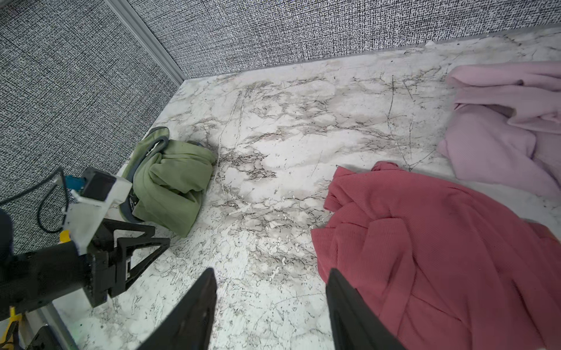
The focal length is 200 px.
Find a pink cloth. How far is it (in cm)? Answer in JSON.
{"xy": [499, 145], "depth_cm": 21.7}
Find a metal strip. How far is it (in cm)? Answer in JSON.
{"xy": [156, 54], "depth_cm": 72.7}
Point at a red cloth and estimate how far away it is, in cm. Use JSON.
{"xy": [450, 267], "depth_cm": 18.9}
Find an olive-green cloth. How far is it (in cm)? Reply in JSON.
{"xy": [172, 175], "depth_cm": 36.6}
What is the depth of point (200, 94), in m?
0.653
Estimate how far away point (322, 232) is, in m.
0.273
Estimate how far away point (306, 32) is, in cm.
49.5
